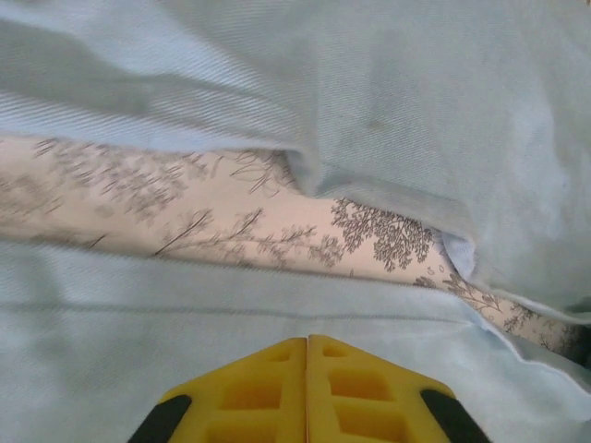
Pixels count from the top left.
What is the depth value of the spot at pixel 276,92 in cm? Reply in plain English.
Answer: About 18.2 centimetres.
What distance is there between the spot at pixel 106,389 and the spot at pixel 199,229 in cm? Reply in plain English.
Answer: Just about 8.0 centimetres.
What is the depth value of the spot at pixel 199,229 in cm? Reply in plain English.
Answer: That's 16.9 centimetres.
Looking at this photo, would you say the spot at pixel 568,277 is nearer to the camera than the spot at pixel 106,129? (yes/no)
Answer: no
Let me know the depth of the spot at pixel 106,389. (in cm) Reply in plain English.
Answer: About 15.4 centimetres.
